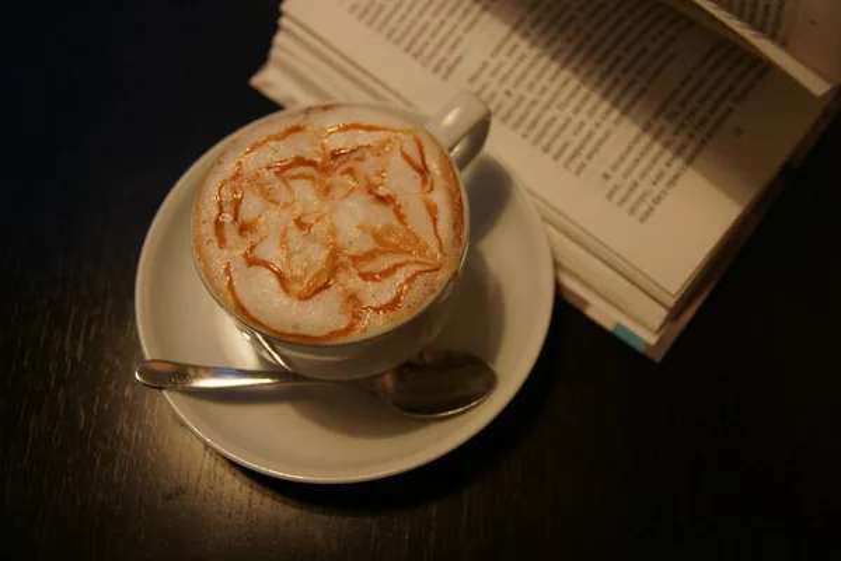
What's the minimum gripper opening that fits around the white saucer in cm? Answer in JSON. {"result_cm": 15.0}
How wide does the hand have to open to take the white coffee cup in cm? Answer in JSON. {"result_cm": 8.9}
